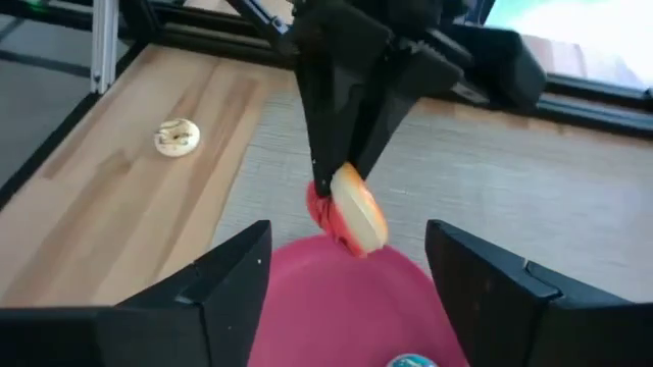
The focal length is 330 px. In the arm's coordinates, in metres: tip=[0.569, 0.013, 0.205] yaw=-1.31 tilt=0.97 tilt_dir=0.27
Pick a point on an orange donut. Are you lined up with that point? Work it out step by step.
Orange donut: pixel (354, 216)
Where the gripper would land, going straight down: (342, 345)
Gap right in the image ≈ 0.001 m
Gap up in the image ≈ 0.023 m
Image right, in the arm's axes = (cos(yaw), sin(yaw)) = (cos(-1.31), sin(-1.31)) = (0.258, -0.966)
Image up, in the arm's axes = (-sin(yaw), cos(yaw)) = (0.966, 0.258)
Move = gap right × image right + gap up × image up = 0.001 × (0.258, -0.966) + 0.023 × (0.966, 0.258) = (0.022, 0.005) m
New position = tip + move = (0.569, 0.013) + (0.022, 0.005) = (0.591, 0.018) m
Distance to move = √(0.022² + 0.005²) = 0.023 m
Lined up (within 0.02 m)? 0.023 ≥ 0.02, so no
